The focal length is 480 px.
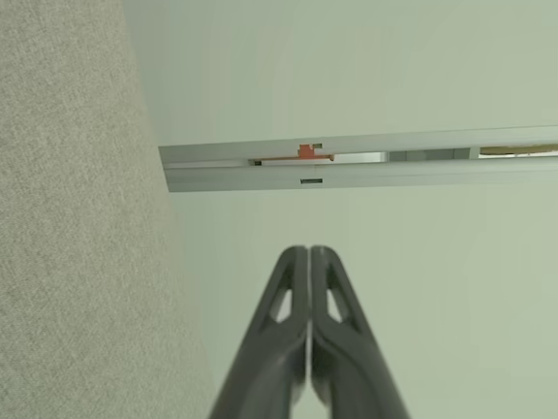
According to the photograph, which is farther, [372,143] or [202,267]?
[202,267]

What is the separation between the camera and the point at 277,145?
744 mm

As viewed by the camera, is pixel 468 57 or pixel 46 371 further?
pixel 468 57

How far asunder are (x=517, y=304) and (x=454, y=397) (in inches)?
10.51

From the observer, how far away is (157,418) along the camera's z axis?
1.184 feet

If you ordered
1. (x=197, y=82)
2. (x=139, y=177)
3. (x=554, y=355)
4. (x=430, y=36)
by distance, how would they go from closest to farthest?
1. (x=139, y=177)
2. (x=430, y=36)
3. (x=197, y=82)
4. (x=554, y=355)

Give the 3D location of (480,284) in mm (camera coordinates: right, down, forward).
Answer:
(363, 134, 830)

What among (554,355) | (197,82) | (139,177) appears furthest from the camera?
(554,355)

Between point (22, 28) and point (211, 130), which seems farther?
point (211, 130)

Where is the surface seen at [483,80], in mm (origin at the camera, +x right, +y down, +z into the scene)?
(292, -183, 672)

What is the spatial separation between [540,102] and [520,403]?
658mm

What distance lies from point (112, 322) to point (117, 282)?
0.087 ft

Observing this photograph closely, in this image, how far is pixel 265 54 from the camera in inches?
26.77

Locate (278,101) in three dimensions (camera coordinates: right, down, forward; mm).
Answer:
(1, -160, 710)

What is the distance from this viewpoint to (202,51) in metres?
0.684

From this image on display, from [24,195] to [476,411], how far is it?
1046mm

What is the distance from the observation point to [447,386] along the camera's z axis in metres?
0.960

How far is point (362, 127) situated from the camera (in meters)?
0.719

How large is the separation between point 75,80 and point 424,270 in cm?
68.7

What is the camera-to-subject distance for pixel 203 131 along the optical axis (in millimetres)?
743

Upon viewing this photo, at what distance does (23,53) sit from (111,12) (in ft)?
0.424

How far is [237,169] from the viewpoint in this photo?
30.18 inches

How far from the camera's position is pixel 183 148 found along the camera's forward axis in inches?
29.97
